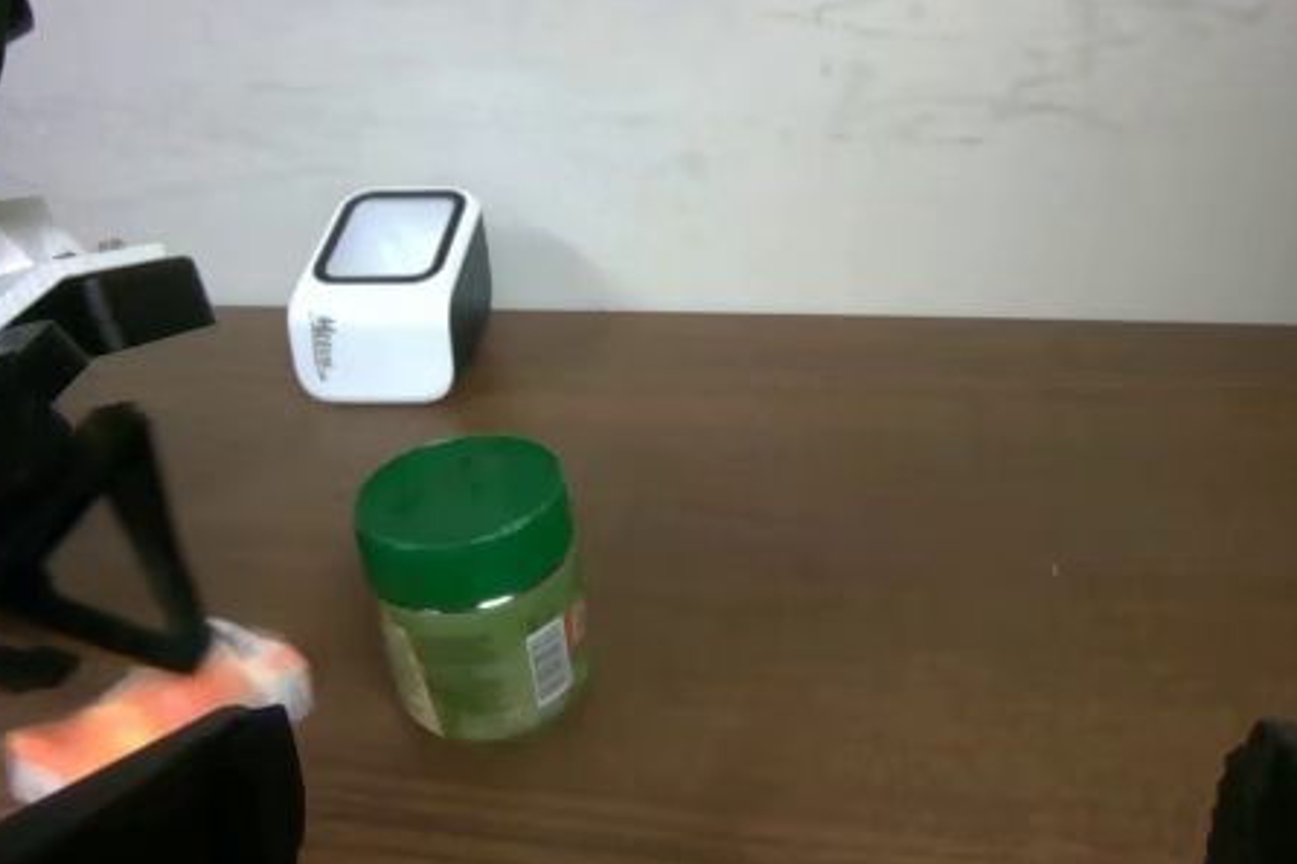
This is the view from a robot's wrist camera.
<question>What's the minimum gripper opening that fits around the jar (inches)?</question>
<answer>The real-world width of the jar is close to 2.4in.</answer>
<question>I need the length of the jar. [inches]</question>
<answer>The span of the jar along its longest direction is 3.9in.</answer>
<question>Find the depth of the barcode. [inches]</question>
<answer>The barcode is at a depth of 12.0in.</answer>
